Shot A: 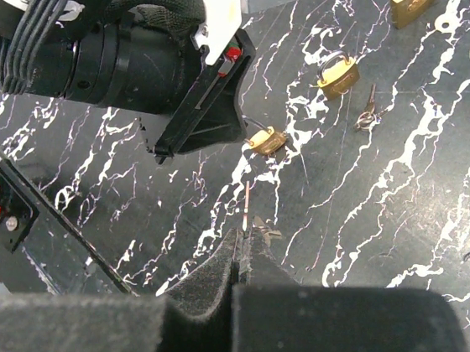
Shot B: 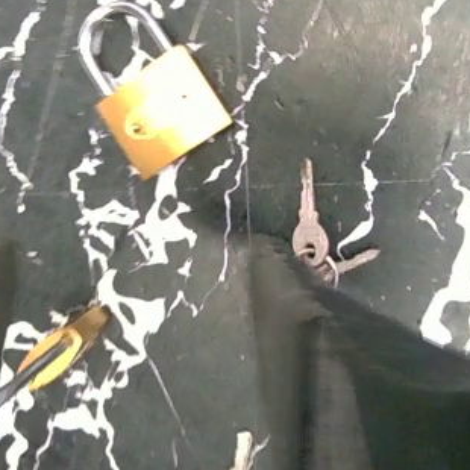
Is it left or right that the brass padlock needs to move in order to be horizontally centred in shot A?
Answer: Left.
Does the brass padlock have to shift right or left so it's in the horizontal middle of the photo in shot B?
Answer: Right.
